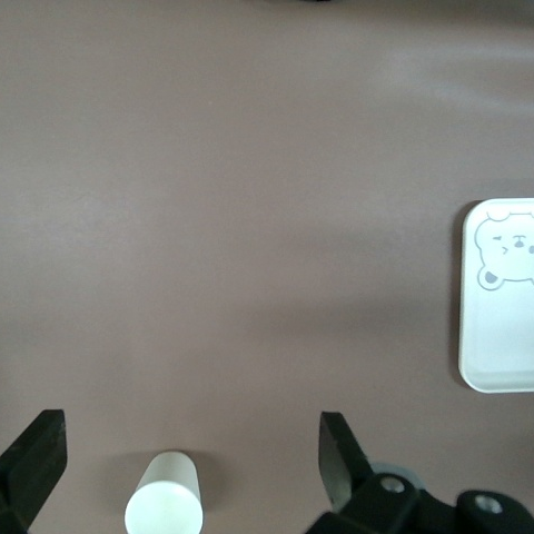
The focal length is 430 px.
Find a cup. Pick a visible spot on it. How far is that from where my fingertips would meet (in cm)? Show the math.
Where the fingertips would meet: pixel (192, 434), depth ≈ 16.4 cm
Cup: pixel (165, 503), depth ≈ 42.0 cm
Forward = object depth - fingertip depth = 42.0 - 16.4 = 25.6 cm
Right of the fingertips ≈ -4.3 cm
Down from the fingertips ≈ 16.5 cm
Total distance = sqrt(forward^2 + right^2 + down^2) = sqrt(25.6^2 + (-4.3)^2 + 16.5^2) = 30.8 cm
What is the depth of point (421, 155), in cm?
48.0
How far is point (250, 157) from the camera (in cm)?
47.7
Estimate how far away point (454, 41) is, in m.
0.470
